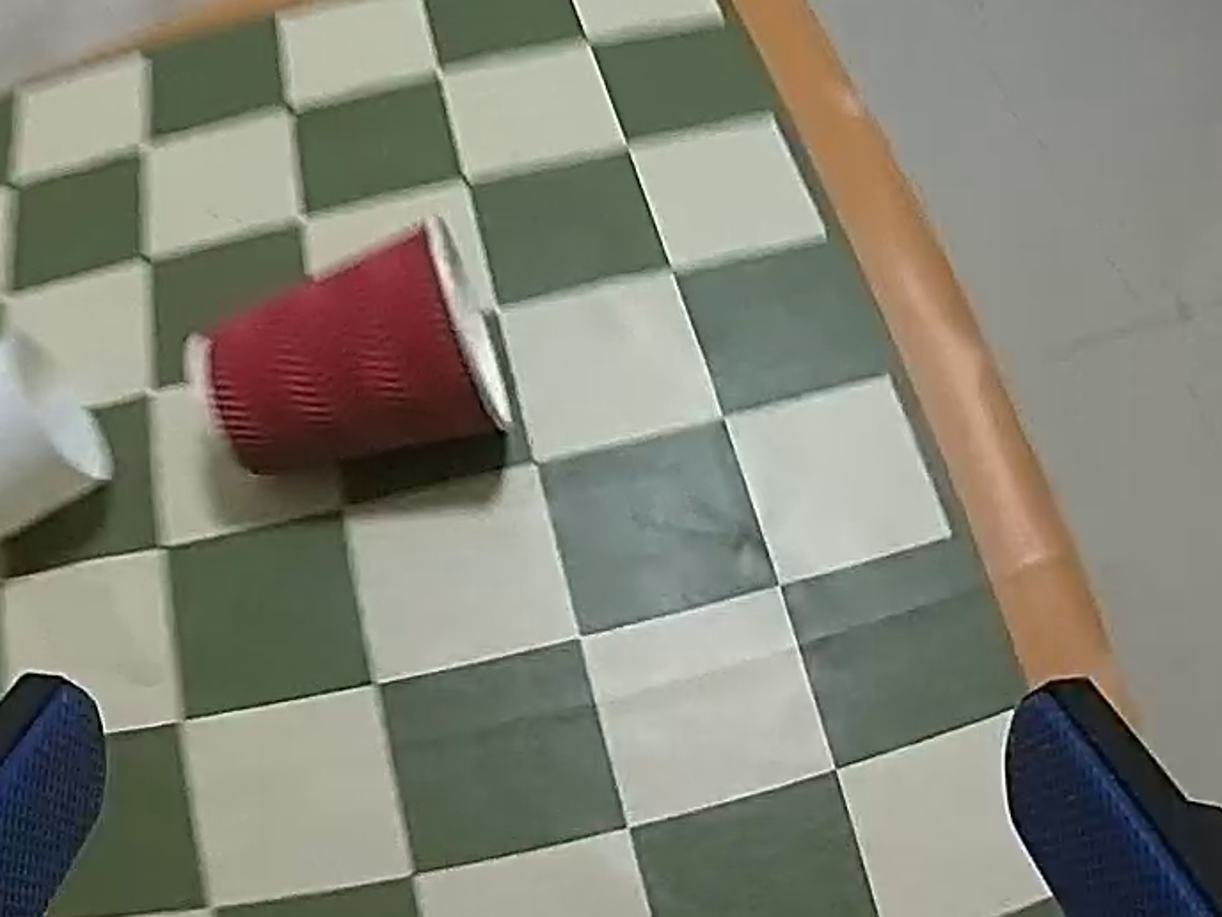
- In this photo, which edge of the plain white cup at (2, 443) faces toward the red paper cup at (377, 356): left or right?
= right
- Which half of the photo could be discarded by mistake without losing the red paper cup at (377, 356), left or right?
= right
